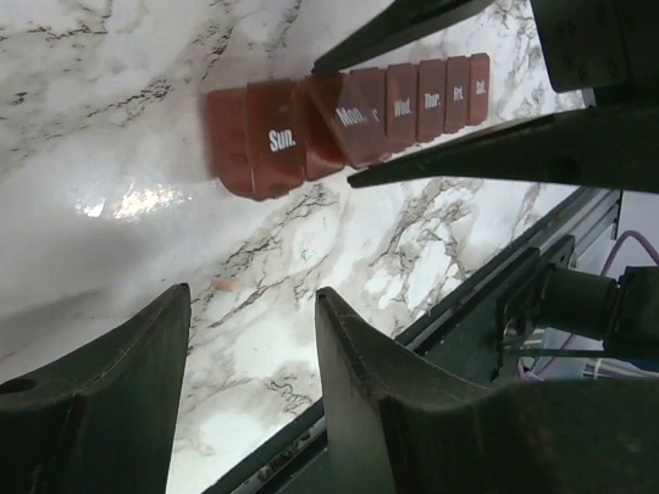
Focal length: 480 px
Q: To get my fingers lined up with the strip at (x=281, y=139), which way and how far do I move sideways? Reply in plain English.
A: I need to move sideways to line up with the strip at (x=281, y=139), and the move is 1.0 cm to the right.
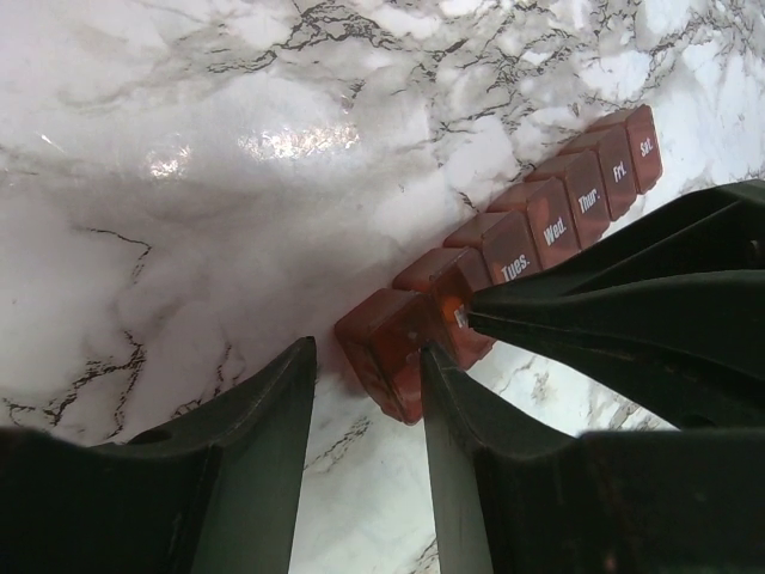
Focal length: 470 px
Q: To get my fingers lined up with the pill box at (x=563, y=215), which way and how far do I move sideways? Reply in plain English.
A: I need to move sideways to line up with the pill box at (x=563, y=215), and the move is 8.1 cm to the right.
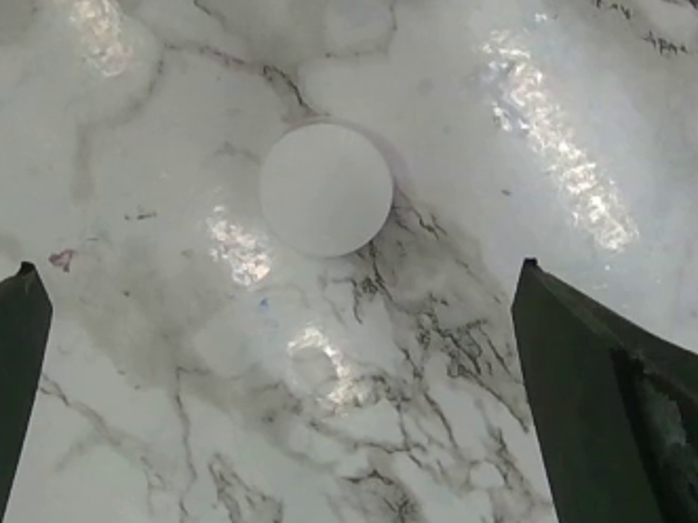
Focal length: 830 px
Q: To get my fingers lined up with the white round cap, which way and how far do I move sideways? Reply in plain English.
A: I need to move sideways to line up with the white round cap, and the move is 1.1 cm to the right.
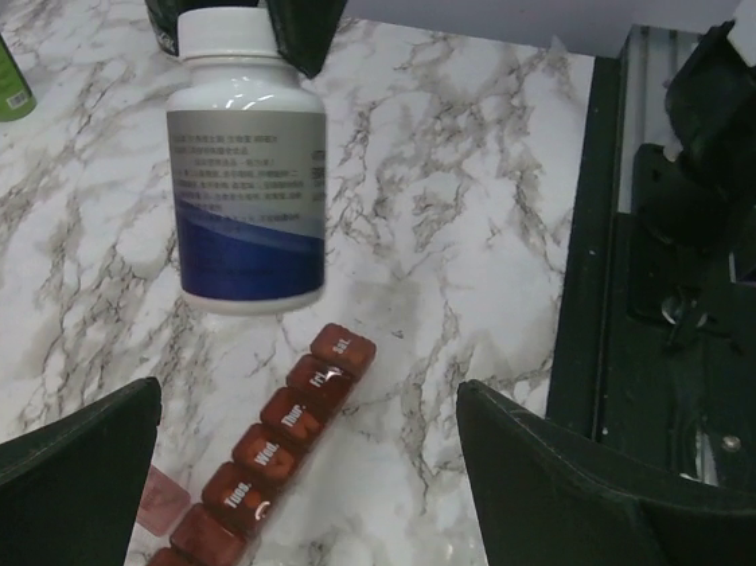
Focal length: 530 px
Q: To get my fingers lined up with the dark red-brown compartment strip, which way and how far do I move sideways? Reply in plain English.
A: I need to move sideways to line up with the dark red-brown compartment strip, and the move is 3.4 cm to the left.
